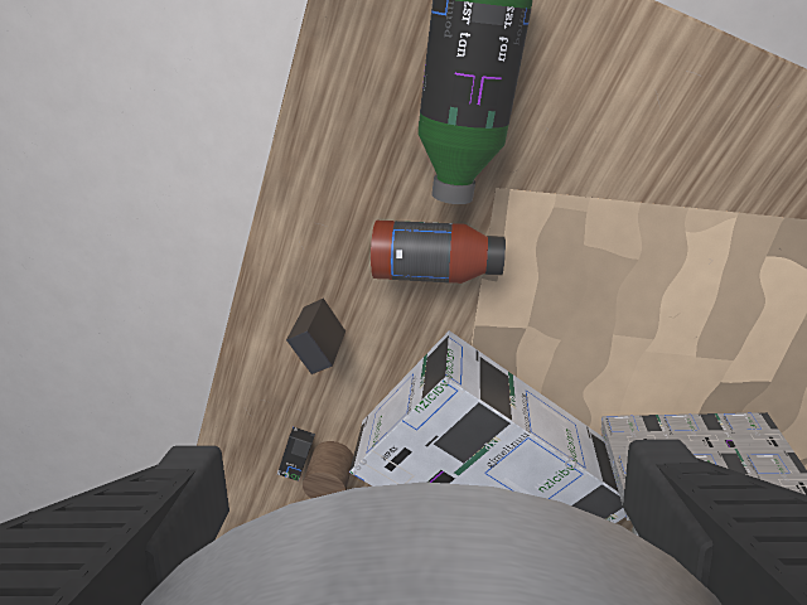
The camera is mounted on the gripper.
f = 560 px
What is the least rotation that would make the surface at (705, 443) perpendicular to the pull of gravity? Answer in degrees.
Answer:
~90 deg
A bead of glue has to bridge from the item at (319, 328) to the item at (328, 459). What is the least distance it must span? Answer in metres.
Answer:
~0.127 metres
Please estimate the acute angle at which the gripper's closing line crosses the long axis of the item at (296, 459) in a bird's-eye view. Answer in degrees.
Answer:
~69 deg
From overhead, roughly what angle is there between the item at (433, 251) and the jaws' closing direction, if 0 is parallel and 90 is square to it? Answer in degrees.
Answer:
~2 deg
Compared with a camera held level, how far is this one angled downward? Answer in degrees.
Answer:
~60 deg
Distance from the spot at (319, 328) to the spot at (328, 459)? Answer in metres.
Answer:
~0.163 metres
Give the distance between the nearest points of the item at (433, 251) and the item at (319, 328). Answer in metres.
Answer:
~0.063 metres
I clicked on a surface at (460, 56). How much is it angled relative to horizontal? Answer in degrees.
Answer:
~16 deg
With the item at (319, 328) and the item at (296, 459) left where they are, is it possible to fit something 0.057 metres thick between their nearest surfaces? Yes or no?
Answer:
Yes
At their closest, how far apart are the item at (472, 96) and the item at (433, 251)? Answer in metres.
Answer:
~0.024 metres
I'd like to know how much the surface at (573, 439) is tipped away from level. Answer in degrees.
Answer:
~90 deg
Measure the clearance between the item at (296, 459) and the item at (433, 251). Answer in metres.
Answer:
~0.211 metres
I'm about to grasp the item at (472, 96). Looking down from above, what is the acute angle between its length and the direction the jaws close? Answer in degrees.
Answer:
~82 deg
